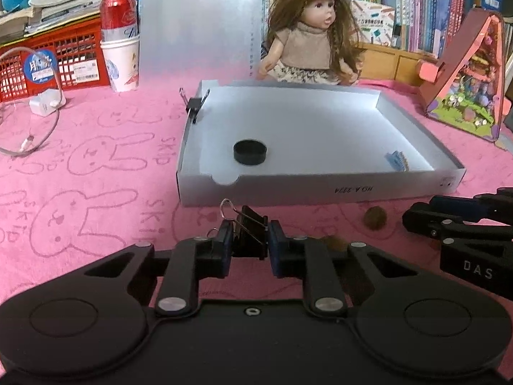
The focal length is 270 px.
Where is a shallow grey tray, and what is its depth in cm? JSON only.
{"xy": [328, 139], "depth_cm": 32.0}
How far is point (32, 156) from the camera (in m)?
0.259
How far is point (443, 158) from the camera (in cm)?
26.6
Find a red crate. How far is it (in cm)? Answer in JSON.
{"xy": [73, 45], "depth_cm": 41.5}
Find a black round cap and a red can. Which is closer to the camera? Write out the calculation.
Black round cap: at (248, 151), depth ≈ 26.6 cm
Red can: at (119, 17), depth ≈ 35.6 cm
Compare the depths: 26.6 < 35.6
Closer: black round cap
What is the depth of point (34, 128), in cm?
32.0
